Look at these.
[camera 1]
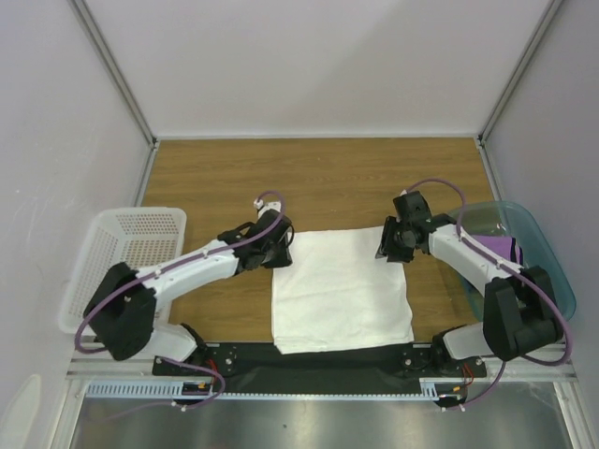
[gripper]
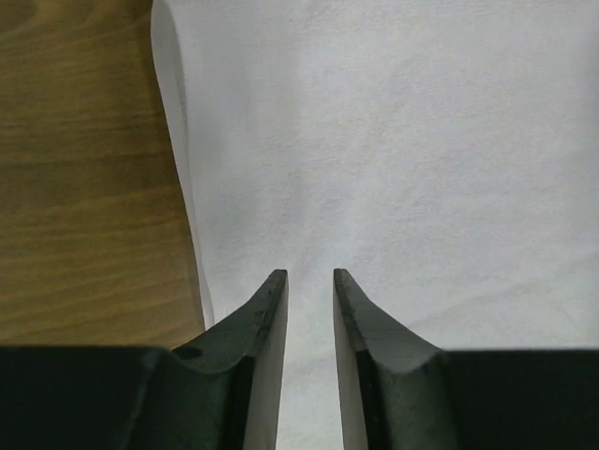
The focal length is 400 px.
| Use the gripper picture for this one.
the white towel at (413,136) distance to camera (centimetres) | 21.4 |
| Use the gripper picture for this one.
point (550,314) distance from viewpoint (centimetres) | 27.5 |
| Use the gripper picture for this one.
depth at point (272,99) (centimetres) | 19.2 |
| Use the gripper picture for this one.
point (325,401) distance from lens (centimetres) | 24.9 |
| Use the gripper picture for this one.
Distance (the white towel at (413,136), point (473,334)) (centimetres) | 14.2 |
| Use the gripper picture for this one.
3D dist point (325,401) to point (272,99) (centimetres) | 18.2 |
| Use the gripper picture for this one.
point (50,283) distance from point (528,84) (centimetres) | 27.4 |
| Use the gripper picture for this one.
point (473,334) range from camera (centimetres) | 26.3 |
